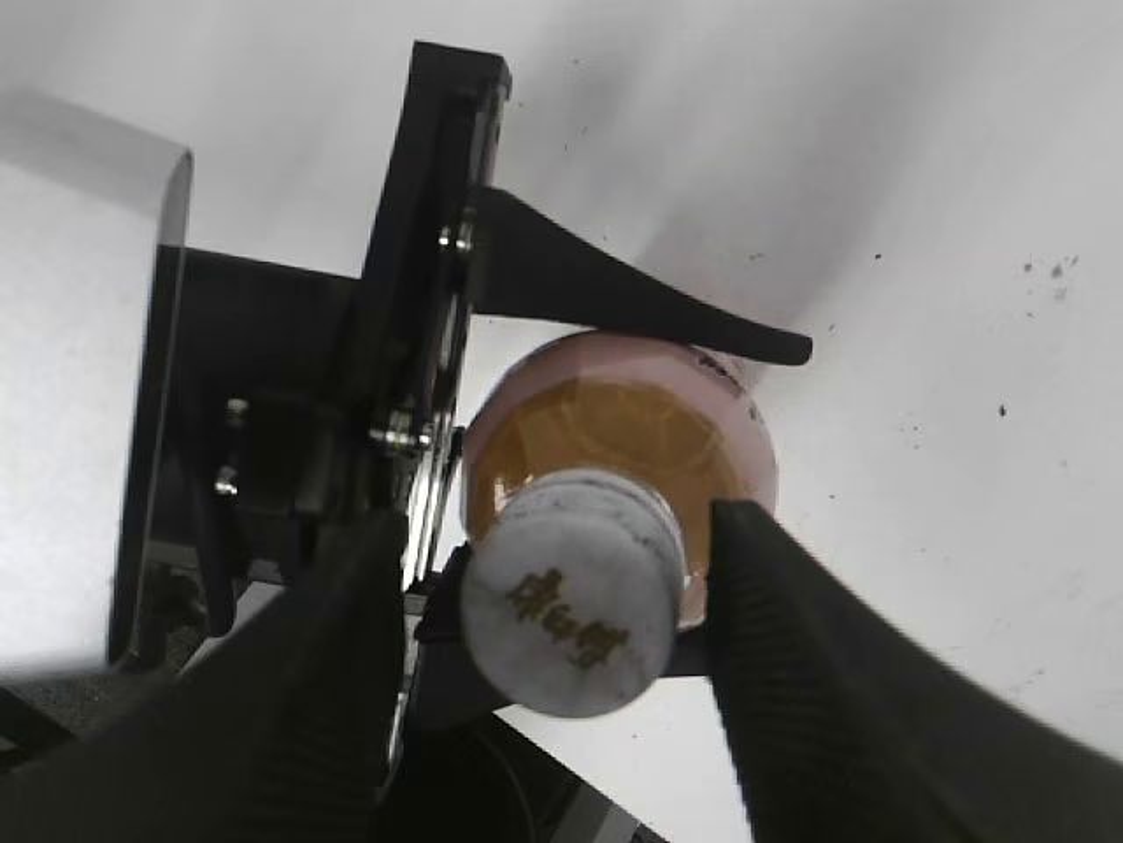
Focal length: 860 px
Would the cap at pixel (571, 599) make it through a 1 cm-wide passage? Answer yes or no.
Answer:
no
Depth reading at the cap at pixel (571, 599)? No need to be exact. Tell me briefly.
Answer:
Somewhere near 11 cm.
